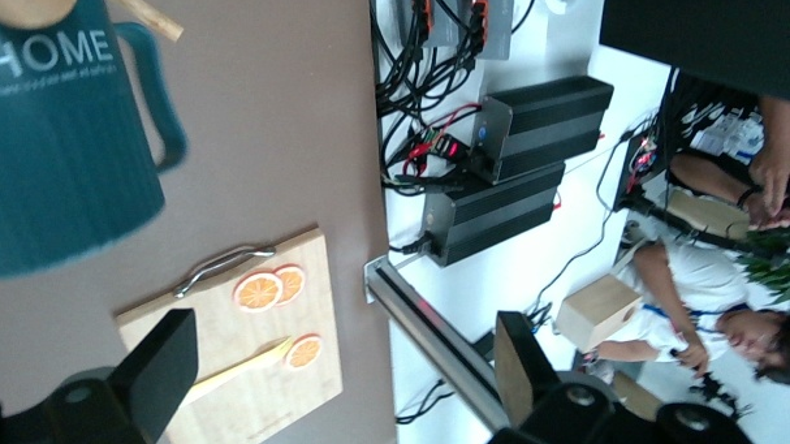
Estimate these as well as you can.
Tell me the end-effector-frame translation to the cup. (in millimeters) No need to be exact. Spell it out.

Seventy-five millimetres left; sixty millimetres up; twenty-seven millimetres back

